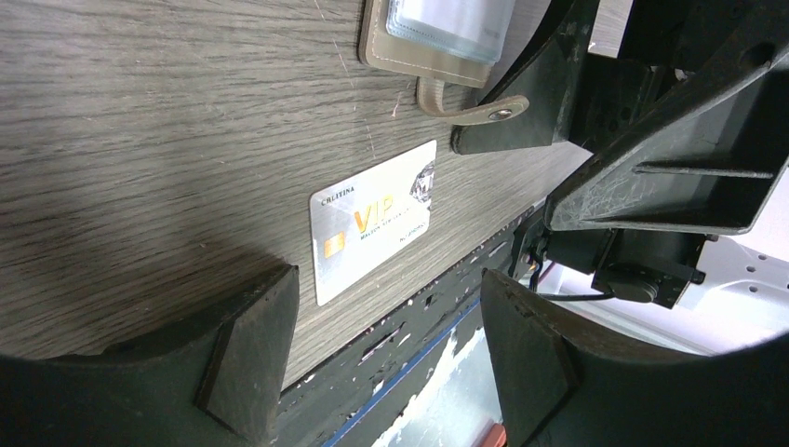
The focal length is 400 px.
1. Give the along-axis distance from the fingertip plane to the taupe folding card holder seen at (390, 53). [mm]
Projected onto the approach axis, the distance from the fingertips to the taupe folding card holder seen at (390, 53) comes to 59 mm.
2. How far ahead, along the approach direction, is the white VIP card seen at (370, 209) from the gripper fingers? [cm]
The forward offset of the white VIP card seen at (370, 209) from the gripper's fingertips along the gripper's axis is 3.8 cm.
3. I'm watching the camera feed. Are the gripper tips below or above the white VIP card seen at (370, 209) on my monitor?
The gripper tips appear below the white VIP card seen at (370, 209) in the 2D image.
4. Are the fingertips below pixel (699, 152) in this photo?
Yes.
